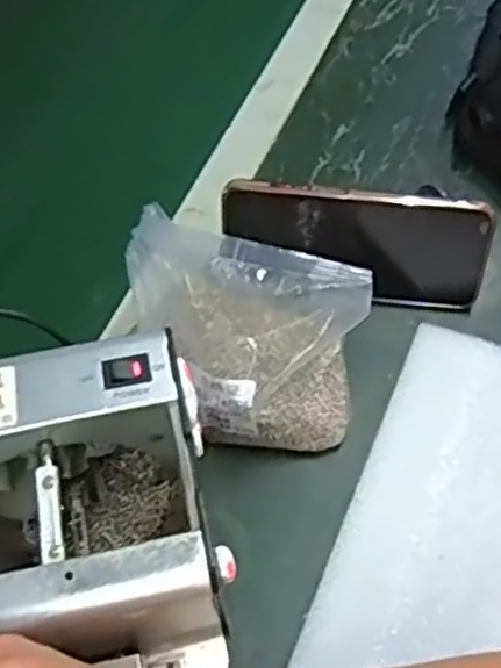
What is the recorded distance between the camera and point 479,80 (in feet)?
2.04

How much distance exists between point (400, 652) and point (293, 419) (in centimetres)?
13.9

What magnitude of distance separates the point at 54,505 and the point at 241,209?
252 millimetres

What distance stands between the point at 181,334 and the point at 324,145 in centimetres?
23.7

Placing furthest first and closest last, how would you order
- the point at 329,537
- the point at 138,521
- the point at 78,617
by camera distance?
the point at 329,537, the point at 138,521, the point at 78,617

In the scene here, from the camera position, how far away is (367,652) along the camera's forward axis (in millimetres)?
415

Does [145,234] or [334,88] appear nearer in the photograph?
[145,234]

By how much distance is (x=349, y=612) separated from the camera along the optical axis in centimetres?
43.1

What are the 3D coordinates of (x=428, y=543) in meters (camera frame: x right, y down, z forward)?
(0.100, 0.118, 0.446)

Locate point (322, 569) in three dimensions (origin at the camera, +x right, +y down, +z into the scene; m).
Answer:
(0.041, 0.132, 0.450)

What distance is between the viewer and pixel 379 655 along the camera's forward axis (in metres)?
0.41

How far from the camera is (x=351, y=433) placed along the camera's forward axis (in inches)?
19.45

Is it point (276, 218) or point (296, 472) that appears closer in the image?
point (296, 472)

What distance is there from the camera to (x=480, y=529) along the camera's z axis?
1.482 ft

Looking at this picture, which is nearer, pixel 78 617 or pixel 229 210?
pixel 78 617

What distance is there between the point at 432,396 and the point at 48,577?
10.66 inches

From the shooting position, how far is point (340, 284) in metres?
0.43

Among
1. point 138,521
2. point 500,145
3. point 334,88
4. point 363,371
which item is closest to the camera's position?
point 138,521

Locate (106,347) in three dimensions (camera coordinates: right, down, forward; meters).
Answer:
(-0.065, 0.006, 0.368)

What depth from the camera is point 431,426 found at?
1.591 ft

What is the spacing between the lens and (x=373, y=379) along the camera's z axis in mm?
518

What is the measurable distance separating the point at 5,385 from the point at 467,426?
0.893ft

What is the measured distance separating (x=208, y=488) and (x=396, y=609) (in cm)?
12.9
